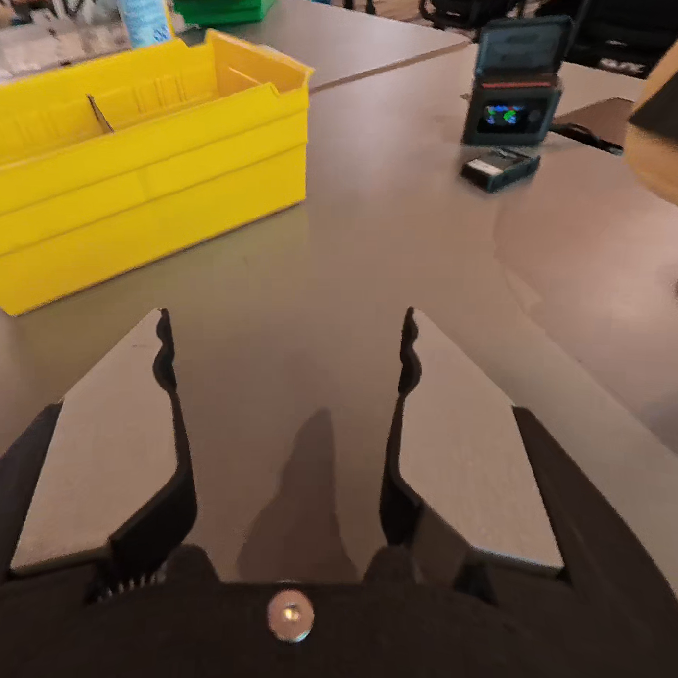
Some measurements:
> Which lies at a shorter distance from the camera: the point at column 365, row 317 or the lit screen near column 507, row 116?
point at column 365, row 317
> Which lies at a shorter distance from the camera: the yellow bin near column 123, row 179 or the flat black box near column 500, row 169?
yellow bin
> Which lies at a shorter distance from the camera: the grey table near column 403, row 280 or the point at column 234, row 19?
grey table near column 403, row 280
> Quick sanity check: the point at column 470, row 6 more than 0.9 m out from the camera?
yes
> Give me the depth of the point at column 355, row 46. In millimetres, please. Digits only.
687
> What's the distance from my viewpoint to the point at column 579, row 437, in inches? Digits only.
8.4
